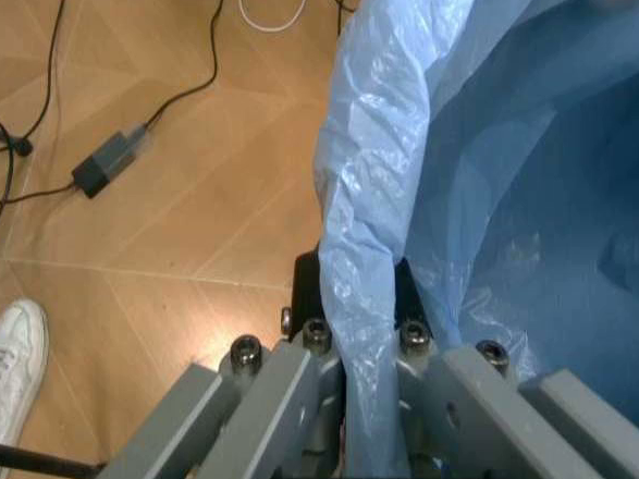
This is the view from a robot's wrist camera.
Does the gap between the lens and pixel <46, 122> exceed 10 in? Yes
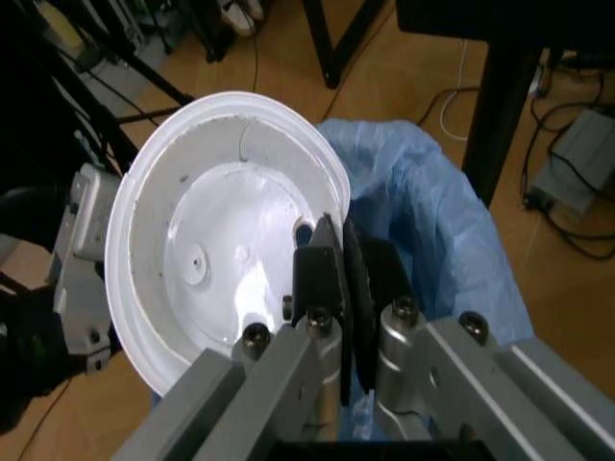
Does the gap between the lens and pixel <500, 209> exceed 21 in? Yes
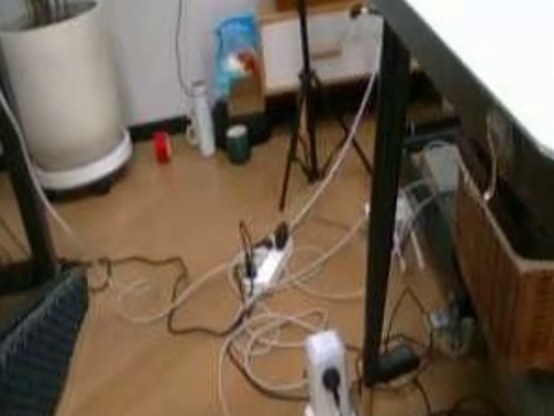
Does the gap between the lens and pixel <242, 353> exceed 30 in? Yes
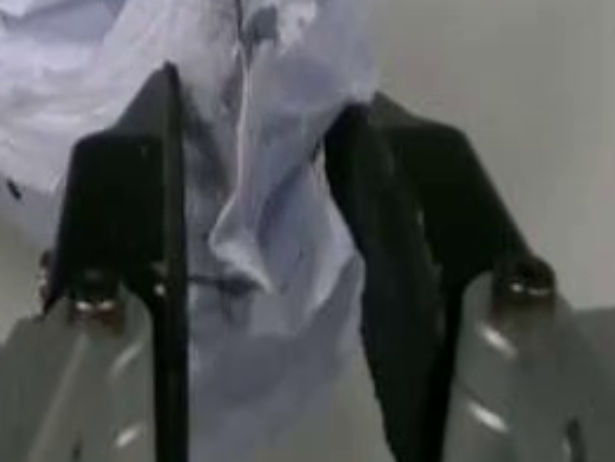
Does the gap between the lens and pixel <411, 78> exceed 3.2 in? Yes
